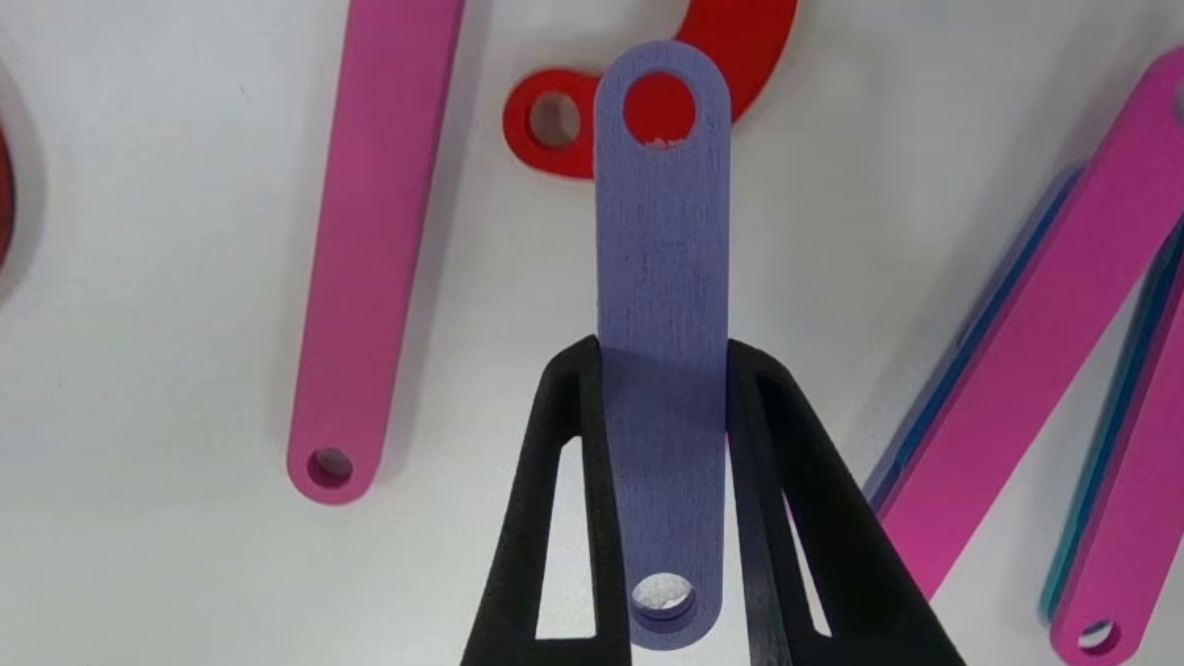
Prompt: Am I right that the short purple bar @ (x=664, y=281) is wider than 40 mm? True or false?
Response: false

Prompt: The short purple bar @ (x=664, y=281) and the long pink bar @ (x=377, y=214): which of them is farther from the lens?
Response: the long pink bar

Prompt: What is the longest dimension of the short purple bar @ (x=664, y=281)? Measure in millimetres. A rough figure will do.
Response: 88 mm

